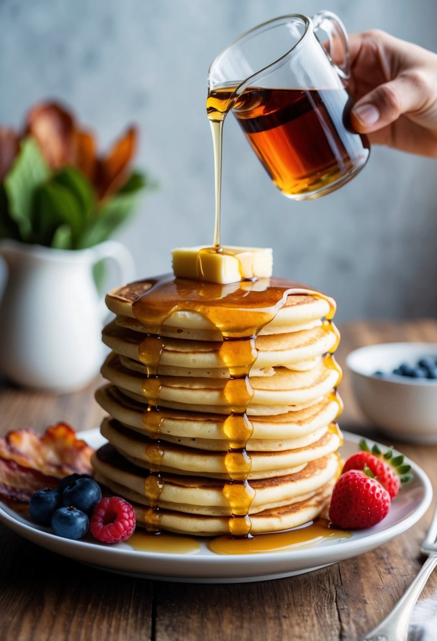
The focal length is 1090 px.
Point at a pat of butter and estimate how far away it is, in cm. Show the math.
Pixel: (223, 263)
Edges: (173, 262), (271, 263)
Size in pixels = √((271 − 173)² + (263 − 262)²) = 98 px
Real size ≈ 4.9 cm
Depth = focal length × real size ÷ size in pixels = 1090 × 4.9 ÷ 98 = 54.5 cm
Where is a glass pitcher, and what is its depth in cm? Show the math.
Pixel: (291, 102)
Edges: (262, 23), (327, 193)
Size in pixels = √((327 − 262)² + (193 − 23)²) = 182 px
Real size ≈ 9.0 cm
Depth = focal length × real size ÷ size in pixels = 1090 × 9.0 ÷ 182 = 53.9 cm
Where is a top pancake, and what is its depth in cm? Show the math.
Pixel: (204, 327)
Edges: (107, 306), (327, 313)
Size in pixels = √((327 − 107)² + (313 − 306)²) = 220 px
Real size ≈ 10.2 cm
Depth = focal length × real size ÷ size in pixels = 1090 × 10.2 ÷ 220 = 50.5 cm
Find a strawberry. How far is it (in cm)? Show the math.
Pixel: (380, 466)
Edges: (352, 454), (409, 480)
Size in pixels = √((409 − 352)² + (480 − 454)²) = 63 px
Real size ≈ 3.1 cm
Depth = focal length × real size ÷ size in pixels = 1090 × 3.1 ÷ 63 = 53.6 cm
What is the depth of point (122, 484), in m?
0.519
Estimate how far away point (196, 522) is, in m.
0.492
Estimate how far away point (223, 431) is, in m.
0.491
